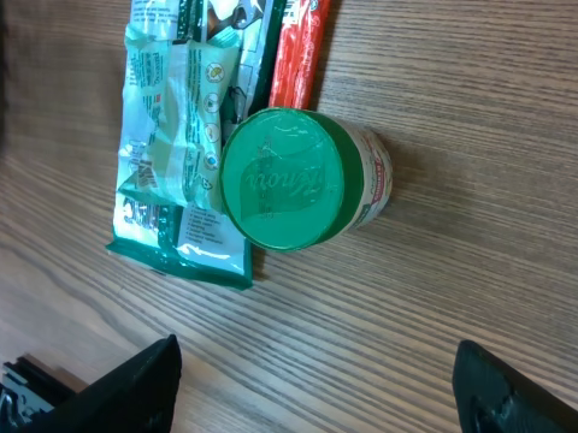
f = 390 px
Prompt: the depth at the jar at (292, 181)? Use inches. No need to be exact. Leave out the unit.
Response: 7

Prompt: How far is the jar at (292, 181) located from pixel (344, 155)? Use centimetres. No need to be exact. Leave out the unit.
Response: 3

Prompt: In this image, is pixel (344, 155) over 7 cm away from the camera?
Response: Yes

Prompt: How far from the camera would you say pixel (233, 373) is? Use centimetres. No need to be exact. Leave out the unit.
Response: 32

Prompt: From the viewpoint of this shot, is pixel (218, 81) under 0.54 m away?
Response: Yes

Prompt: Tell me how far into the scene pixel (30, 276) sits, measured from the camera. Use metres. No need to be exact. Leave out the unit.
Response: 0.44

